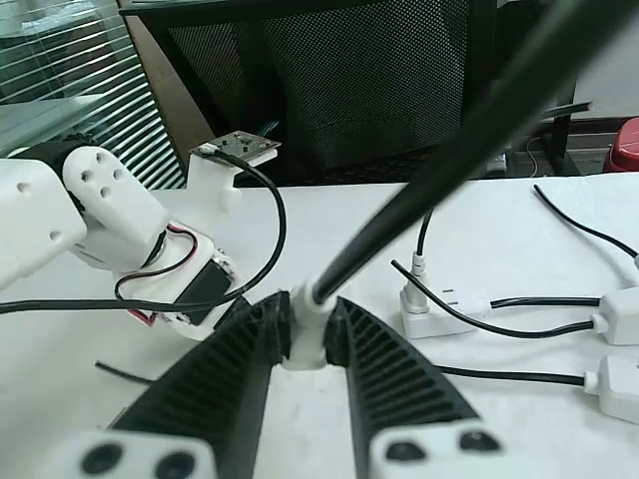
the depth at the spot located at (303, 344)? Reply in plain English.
It's roughly 12.6cm from the lens.
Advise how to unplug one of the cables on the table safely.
Grip the connector, not the cord.
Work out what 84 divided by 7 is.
12
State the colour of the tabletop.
The tabletop is white.
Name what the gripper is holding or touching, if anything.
A white connector on a black cable.
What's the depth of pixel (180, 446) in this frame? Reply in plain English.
I'd say 7.3cm.
